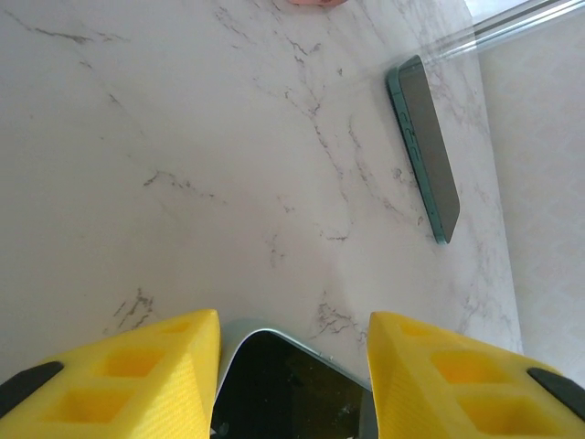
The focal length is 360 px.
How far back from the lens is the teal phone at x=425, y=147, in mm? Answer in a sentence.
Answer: The distance between the lens and the teal phone at x=425, y=147 is 273mm.
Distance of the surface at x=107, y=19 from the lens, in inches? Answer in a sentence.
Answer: The camera is separated from the surface at x=107, y=19 by 3.8in.
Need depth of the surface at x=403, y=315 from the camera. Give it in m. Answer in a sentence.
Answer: The surface at x=403, y=315 has a depth from the camera of 0.221m.
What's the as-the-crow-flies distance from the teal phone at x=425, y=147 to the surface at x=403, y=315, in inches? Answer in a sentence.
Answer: The distance from the teal phone at x=425, y=147 to the surface at x=403, y=315 is 5.1in.
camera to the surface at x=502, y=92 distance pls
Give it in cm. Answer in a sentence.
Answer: The camera is separated from the surface at x=502, y=92 by 64.5cm.
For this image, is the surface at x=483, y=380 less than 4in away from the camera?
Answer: Yes
